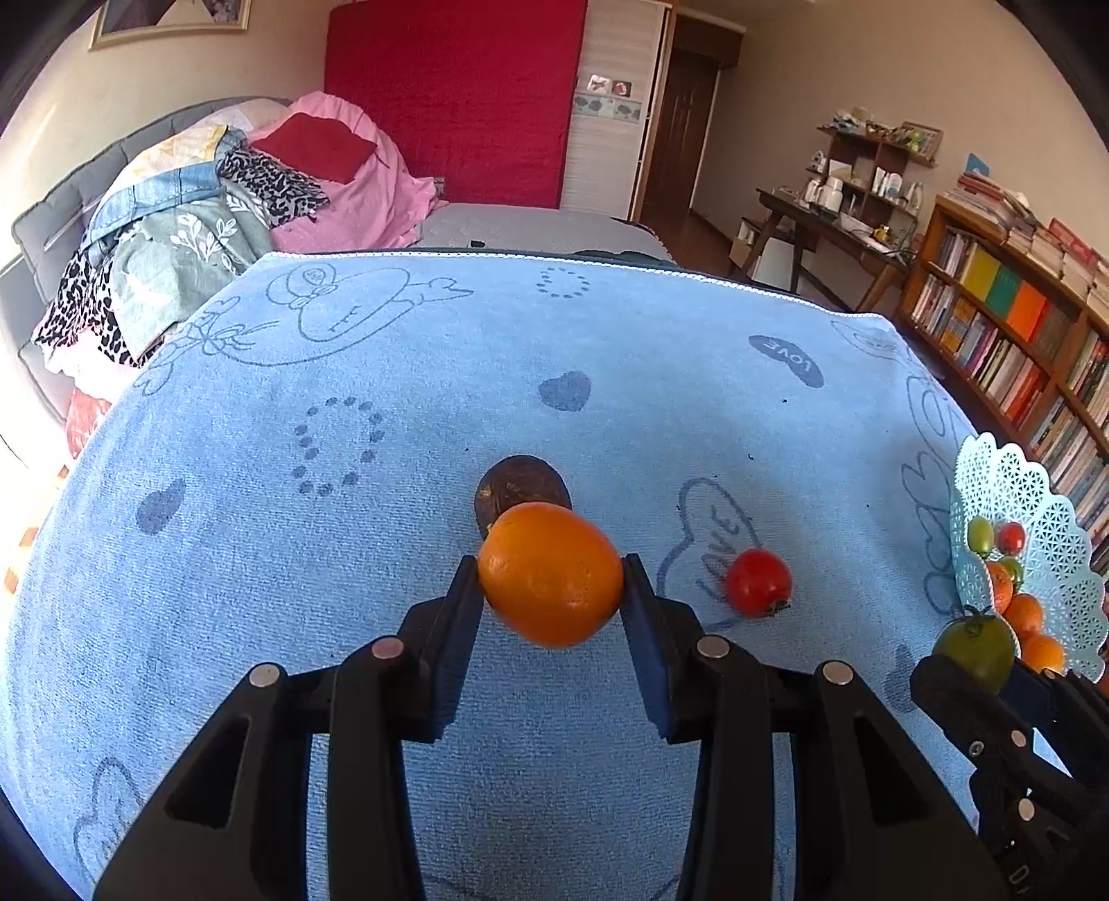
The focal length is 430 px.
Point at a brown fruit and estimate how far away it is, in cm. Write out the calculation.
Location: (516, 486)
Opposite edges: (473, 503), (560, 476)
Apparent size = √((560 - 473)² + (503 - 476)²) = 91 px
Real size ≈ 3.6 cm
Depth = focal length · real size / apparent size = 430 · 3.6 / 91 = 17.0 cm
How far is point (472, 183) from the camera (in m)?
2.406
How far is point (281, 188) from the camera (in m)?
0.789
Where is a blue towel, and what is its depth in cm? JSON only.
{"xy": [346, 554], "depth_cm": 15.6}
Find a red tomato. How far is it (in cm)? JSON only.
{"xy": [758, 583], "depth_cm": 15.0}
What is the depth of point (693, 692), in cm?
7.0
